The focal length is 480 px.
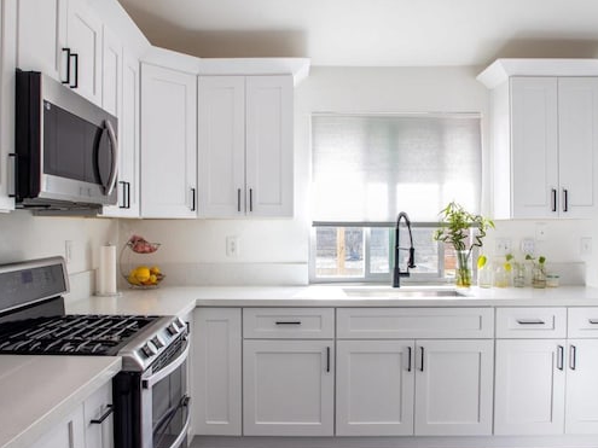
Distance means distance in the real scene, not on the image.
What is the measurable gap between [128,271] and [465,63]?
2636mm

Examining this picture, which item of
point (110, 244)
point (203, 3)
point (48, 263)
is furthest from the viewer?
point (110, 244)

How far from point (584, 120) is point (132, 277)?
116 inches

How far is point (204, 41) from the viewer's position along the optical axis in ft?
9.81

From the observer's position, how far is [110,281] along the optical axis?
2679mm

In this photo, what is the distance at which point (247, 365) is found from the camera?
2.60 m

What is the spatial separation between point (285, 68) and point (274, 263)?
1.24 m

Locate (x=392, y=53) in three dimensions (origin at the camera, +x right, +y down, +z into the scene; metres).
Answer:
(0.59, -1.09, 3.13)

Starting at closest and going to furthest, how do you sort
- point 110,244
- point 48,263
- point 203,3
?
point 48,263
point 203,3
point 110,244

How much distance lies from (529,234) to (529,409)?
1.19 metres

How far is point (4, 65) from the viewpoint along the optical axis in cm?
132

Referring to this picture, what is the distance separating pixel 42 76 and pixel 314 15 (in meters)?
1.70

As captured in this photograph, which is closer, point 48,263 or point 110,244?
point 48,263

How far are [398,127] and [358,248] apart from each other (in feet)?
2.84

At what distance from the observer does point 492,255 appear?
3.30m

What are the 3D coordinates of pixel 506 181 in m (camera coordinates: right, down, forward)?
(1.30, -0.26, 3.06)

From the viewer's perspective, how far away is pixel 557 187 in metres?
3.02

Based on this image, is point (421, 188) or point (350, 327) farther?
point (421, 188)

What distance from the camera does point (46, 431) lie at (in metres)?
1.01

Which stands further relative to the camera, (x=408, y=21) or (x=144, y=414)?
(x=408, y=21)

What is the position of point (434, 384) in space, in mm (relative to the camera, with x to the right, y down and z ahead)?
(743, 886, 2642)

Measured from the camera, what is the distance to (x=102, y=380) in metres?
1.27

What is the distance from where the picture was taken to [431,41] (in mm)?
3000
